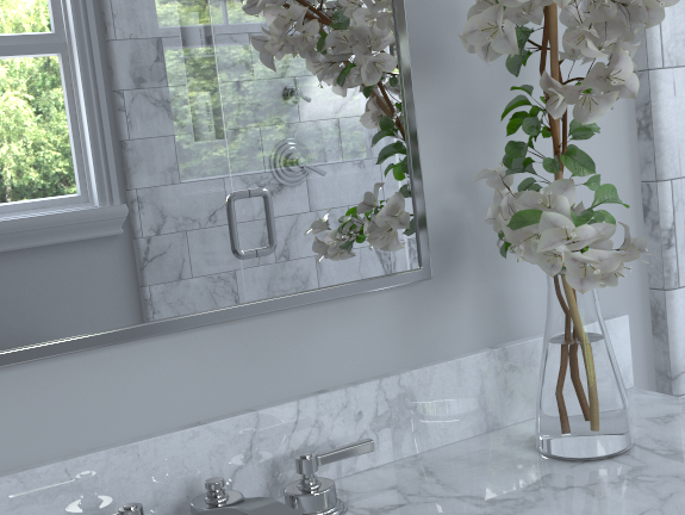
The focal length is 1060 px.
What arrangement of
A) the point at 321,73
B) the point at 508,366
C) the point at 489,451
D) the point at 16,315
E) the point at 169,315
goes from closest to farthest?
the point at 16,315 → the point at 169,315 → the point at 321,73 → the point at 489,451 → the point at 508,366

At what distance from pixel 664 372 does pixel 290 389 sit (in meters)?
0.63

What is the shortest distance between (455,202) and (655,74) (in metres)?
0.38

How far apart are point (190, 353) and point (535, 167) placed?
1.83 ft

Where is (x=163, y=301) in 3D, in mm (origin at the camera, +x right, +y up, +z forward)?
(-196, -48, 1163)

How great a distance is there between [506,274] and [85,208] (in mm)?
598

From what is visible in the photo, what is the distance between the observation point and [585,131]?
47.7 inches

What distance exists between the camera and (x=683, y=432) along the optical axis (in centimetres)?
132

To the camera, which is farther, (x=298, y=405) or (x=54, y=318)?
(x=298, y=405)

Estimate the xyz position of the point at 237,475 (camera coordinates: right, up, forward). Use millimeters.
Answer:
(-121, -252, 1226)

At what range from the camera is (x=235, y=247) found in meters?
1.20

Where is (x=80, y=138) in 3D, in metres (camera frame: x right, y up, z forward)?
(-0.27, 0.12, 1.11)

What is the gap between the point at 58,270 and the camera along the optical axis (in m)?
1.10

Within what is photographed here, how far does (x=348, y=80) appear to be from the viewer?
1.27 m

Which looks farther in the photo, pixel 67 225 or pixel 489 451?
pixel 489 451

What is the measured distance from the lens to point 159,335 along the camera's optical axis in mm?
1160

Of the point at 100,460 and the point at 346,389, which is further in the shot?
the point at 346,389

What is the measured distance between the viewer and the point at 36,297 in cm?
109

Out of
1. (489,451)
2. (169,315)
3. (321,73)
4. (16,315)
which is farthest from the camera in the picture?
(489,451)

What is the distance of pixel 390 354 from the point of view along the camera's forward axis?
135cm

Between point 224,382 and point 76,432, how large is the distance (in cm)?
18

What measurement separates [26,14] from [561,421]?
2.47 feet

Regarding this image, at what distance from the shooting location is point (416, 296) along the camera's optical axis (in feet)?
4.48
